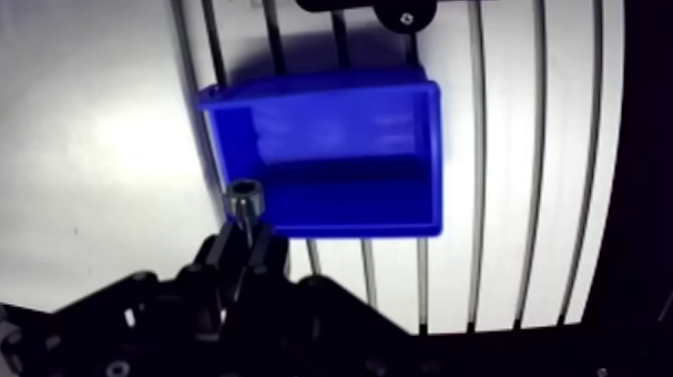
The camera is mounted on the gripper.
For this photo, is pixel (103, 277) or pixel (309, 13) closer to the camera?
Pixel (309, 13), by the look of it.
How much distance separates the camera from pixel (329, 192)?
It's about 33.2 centimetres away.
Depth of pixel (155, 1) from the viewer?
29.3 centimetres, roughly.
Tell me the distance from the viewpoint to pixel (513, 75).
The depth is 29.1 centimetres.
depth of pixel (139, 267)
41.8 centimetres or so.
